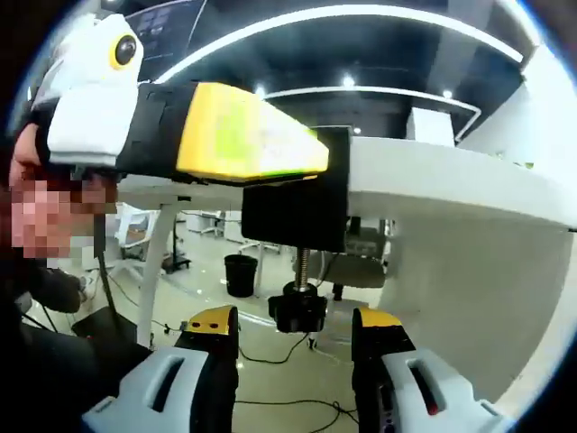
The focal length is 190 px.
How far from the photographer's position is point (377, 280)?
837 millimetres

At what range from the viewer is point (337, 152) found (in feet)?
0.226

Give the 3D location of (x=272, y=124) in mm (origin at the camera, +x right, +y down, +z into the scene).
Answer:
(-7, -27, 50)

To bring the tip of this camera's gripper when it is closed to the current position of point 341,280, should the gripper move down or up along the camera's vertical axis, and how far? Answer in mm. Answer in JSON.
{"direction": "down", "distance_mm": 262}

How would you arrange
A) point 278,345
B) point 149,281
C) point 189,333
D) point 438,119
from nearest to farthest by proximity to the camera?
point 189,333 < point 149,281 < point 278,345 < point 438,119

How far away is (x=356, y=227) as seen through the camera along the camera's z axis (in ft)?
2.093

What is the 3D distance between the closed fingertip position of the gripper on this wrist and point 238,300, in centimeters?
133.5

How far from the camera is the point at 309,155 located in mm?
61

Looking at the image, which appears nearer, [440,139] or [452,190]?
[452,190]

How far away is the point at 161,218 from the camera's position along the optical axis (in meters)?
0.494

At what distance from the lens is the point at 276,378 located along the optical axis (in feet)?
1.920

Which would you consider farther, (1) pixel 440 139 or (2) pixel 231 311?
(1) pixel 440 139

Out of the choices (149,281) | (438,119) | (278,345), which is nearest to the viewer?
(149,281)

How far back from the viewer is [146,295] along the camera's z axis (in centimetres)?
46.4

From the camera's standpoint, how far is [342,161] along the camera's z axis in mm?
69

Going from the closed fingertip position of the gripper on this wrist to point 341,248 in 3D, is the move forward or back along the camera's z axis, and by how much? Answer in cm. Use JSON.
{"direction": "back", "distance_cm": 5.6}

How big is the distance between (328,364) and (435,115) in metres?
3.689

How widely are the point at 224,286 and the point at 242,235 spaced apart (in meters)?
1.614

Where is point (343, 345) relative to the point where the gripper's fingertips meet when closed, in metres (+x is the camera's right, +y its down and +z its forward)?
(0.234, 0.632, 0.706)

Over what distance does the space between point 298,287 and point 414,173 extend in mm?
82

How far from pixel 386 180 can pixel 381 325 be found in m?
0.068

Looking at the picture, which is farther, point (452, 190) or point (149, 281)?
point (149, 281)

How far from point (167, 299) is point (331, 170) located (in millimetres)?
1445

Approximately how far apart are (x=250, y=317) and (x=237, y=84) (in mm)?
3579

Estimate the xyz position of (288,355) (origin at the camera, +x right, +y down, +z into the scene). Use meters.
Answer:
(-0.045, 0.674, 0.745)

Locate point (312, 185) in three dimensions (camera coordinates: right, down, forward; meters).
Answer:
(0.006, -0.012, 0.073)

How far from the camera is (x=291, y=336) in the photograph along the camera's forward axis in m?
0.915
